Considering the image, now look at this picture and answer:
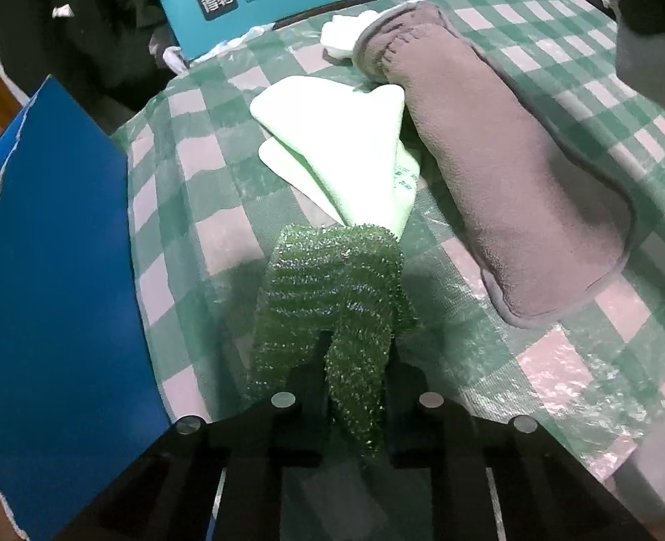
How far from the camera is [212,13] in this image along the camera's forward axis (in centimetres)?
30.0

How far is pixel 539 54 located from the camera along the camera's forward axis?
0.196 m

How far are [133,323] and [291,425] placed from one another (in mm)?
130

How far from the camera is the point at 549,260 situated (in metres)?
0.117

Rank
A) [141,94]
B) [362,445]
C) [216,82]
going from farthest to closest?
[141,94] → [216,82] → [362,445]

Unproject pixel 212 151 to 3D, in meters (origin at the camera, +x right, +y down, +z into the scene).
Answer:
(-0.079, -0.077, 0.181)

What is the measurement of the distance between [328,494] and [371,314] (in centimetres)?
8.1

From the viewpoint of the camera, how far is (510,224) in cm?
12.2

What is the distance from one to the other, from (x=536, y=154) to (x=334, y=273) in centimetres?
11.3

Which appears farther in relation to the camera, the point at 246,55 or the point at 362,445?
the point at 246,55

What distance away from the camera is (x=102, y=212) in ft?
0.516

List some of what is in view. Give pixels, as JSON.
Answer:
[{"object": "sparkly green mesh scrubber", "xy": [334, 293]}]

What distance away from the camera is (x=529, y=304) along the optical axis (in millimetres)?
122

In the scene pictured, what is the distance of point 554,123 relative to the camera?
0.564 feet

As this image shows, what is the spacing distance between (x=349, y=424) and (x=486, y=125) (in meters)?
0.138

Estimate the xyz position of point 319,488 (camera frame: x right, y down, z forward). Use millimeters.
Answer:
(-7, 92, 108)

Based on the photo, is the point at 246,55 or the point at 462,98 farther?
the point at 246,55

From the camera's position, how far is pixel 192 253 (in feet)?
0.512
